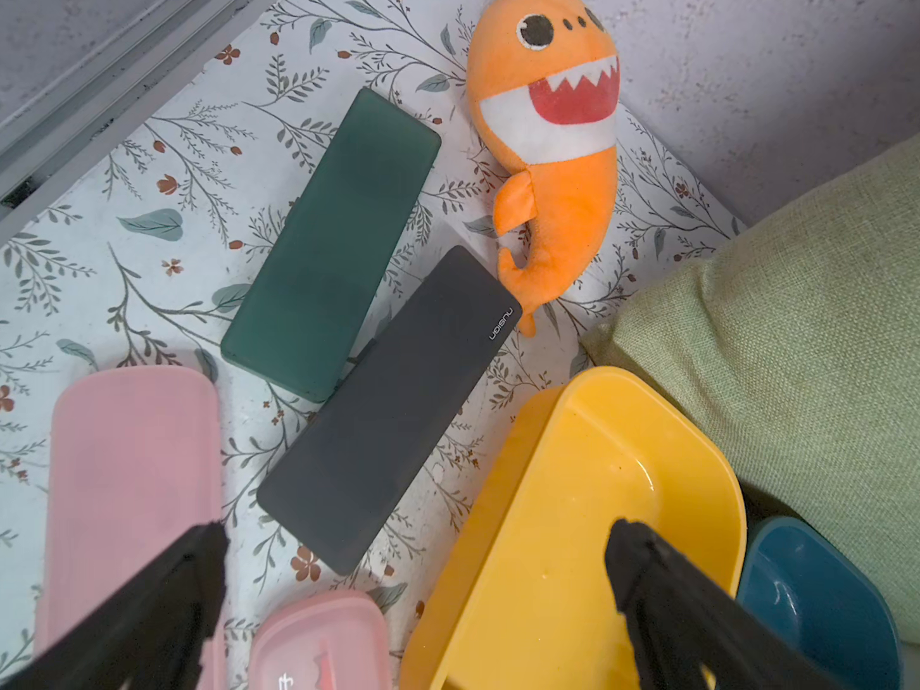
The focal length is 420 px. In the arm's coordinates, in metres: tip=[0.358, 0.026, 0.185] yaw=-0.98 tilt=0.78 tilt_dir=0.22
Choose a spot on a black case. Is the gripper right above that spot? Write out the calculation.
Black case: at (334, 488)
Spot straight below the gripper: (336, 471)
Error right in the picture ≈ -0.001 m
Error up in the picture ≈ -0.008 m
Picture right, in the arm's axes = (cos(yaw), sin(yaw)) = (cos(-0.98), sin(-0.98)) = (0.557, -0.830)
Picture up, in the arm's axes = (-sin(yaw), cos(yaw)) = (0.830, 0.557)
Move = error right × picture right + error up × picture up = -0.001 × (0.557, -0.830) + (-0.008) × (0.830, 0.557) = (-0.007, -0.004) m
New position = tip + move = (0.358, 0.026) + (-0.007, -0.004) = (0.351, 0.022) m
Distance to move = √((-0.007)² + (-0.004)²) = 0.008 m
Lined up (within 0.02 m)? 0.008 < 0.02, so yes
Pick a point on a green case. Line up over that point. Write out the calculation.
Green case: at (301, 316)
Spot straight below the gripper: (336, 471)
Error right in the picture ≈ -0.025 m
Error up in the picture ≈ 0.082 m
Picture right, in the arm's axes = (cos(yaw), sin(yaw)) = (cos(-0.98), sin(-0.98)) = (0.557, -0.830)
Picture up, in the arm's axes = (-sin(yaw), cos(yaw)) = (0.830, 0.557)
Move = error right × picture right + error up × picture up = -0.025 × (0.557, -0.830) + 0.082 × (0.830, 0.557) = (0.054, 0.066) m
New position = tip + move = (0.358, 0.026) + (0.054, 0.066) = (0.412, 0.092) m
Distance to move = √(0.054² + 0.066²) = 0.085 m
Lined up before moving (within 0.02 m)? 0.085 ≥ 0.02, so no
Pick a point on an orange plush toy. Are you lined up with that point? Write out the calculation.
Orange plush toy: at (541, 55)
Spot straight below the gripper: (336, 471)
Error right in the picture ≈ 0.107 m
Error up in the picture ≈ 0.235 m
Picture right, in the arm's axes = (cos(yaw), sin(yaw)) = (cos(-0.98), sin(-0.98)) = (0.557, -0.830)
Picture up, in the arm's axes = (-sin(yaw), cos(yaw)) = (0.830, 0.557)
Move = error right × picture right + error up × picture up = 0.107 × (0.557, -0.830) + 0.235 × (0.830, 0.557) = (0.255, 0.042) m
New position = tip + move = (0.358, 0.026) + (0.255, 0.042) = (0.613, 0.068) m
Distance to move = √(0.255² + 0.042²) = 0.258 m
Lined up (within 0.02 m)? 0.258 ≥ 0.02, so no
